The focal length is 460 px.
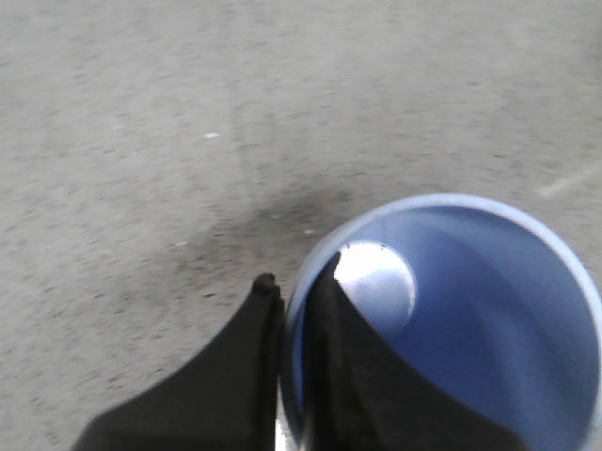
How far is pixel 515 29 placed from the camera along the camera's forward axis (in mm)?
305

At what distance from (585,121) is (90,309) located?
322 millimetres

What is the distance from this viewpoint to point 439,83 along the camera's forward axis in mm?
298

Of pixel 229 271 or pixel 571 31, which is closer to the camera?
pixel 229 271

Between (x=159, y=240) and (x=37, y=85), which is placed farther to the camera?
(x=37, y=85)

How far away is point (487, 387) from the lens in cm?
14.4

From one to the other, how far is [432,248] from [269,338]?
0.092 meters

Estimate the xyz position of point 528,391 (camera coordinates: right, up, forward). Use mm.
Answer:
(64, -53, 131)

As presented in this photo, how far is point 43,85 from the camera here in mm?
302

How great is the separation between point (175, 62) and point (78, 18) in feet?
0.244

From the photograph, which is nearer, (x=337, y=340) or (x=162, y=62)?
(x=337, y=340)

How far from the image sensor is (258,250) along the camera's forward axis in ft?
0.911

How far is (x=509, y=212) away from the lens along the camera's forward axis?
0.412 feet

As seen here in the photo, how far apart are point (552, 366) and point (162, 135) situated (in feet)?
0.805

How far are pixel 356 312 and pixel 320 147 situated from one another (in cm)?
19.9

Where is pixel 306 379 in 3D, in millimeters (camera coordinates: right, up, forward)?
(1, -40, 106)

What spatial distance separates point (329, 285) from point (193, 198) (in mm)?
190

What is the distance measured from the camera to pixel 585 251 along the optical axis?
10.81 inches

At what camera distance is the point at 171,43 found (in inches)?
12.10

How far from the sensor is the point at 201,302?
0.272 meters

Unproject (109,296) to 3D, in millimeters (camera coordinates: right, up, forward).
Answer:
(-113, -54, 273)

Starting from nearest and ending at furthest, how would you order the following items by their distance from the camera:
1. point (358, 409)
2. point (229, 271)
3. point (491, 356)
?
point (358, 409) < point (491, 356) < point (229, 271)

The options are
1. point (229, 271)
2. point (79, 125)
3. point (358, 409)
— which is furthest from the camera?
point (79, 125)
